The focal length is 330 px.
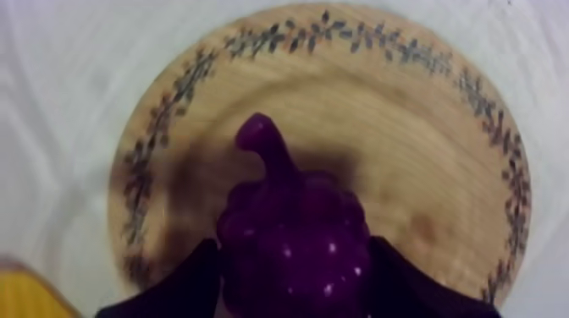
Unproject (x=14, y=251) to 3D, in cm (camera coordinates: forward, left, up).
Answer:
(25.3, 28.9, -9.6)

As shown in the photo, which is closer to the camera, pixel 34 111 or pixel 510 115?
pixel 510 115

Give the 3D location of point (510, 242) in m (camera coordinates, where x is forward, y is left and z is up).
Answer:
(0.211, -0.183, -0.065)

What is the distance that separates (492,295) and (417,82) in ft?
0.616

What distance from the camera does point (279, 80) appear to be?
0.739 ft

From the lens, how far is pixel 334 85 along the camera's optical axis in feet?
0.732

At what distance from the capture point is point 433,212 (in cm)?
22.5

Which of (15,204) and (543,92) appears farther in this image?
(15,204)

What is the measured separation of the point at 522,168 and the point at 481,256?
0.078 metres

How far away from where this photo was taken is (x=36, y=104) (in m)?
0.240

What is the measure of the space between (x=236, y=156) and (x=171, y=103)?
0.063m

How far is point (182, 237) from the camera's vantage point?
23.6cm

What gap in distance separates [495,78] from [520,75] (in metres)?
0.027

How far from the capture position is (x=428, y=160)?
22.2 cm

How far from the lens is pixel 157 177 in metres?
0.233

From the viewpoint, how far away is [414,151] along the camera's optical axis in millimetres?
223

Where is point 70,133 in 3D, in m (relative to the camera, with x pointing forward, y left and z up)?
(0.239, 0.184, 0.025)

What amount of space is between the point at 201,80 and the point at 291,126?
0.240 feet

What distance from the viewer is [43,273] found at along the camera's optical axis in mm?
252

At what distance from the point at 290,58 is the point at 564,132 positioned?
24.5cm

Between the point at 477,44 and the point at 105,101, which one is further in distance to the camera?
the point at 105,101
